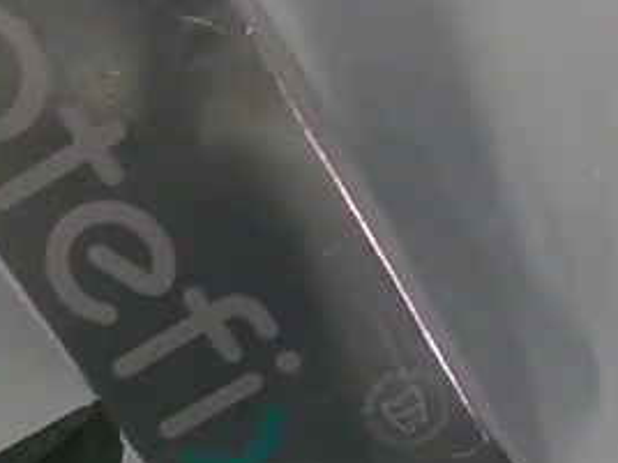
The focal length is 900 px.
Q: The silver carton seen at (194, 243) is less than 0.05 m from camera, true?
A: nope
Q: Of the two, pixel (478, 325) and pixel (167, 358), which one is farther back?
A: pixel (478, 325)
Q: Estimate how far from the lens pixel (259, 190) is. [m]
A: 0.117 m
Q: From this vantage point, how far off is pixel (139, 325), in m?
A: 0.120 m
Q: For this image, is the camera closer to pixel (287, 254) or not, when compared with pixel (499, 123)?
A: yep
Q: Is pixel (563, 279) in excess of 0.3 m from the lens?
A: nope
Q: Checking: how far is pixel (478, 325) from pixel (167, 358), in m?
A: 0.062 m
